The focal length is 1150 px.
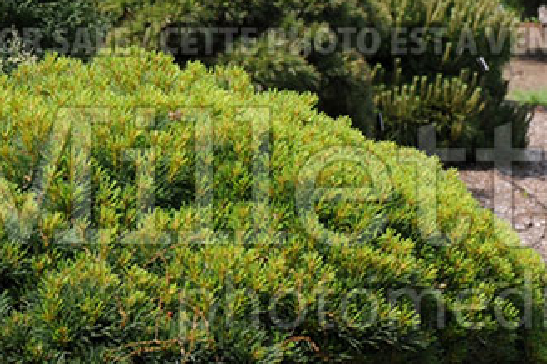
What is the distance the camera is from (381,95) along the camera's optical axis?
915 cm

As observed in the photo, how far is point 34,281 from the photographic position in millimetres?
2815

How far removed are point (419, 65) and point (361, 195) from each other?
21.4ft

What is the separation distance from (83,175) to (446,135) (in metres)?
6.61

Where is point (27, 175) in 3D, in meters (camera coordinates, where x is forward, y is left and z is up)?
(3.04, 0.66, 0.02)

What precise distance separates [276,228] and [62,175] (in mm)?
591

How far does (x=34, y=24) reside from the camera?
5013mm

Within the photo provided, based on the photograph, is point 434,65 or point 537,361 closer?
point 537,361

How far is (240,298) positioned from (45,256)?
495mm

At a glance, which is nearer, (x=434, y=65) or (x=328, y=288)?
(x=328, y=288)

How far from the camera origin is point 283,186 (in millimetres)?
3190

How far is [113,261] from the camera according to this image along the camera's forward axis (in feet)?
9.40

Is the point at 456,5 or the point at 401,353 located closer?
the point at 401,353

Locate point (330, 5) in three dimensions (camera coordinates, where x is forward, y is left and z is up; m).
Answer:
(7.39, -0.35, 1.11)

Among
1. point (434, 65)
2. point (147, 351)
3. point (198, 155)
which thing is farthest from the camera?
point (434, 65)

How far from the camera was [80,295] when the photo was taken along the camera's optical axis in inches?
108

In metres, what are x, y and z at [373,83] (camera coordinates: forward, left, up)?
(8.77, -0.74, 0.73)

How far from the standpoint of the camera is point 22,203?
115 inches

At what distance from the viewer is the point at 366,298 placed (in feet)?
9.68

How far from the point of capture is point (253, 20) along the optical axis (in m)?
7.04

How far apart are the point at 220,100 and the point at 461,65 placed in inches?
252

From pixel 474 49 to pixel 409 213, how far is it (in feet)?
22.1

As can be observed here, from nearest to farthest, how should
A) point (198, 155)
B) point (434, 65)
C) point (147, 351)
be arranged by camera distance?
1. point (147, 351)
2. point (198, 155)
3. point (434, 65)
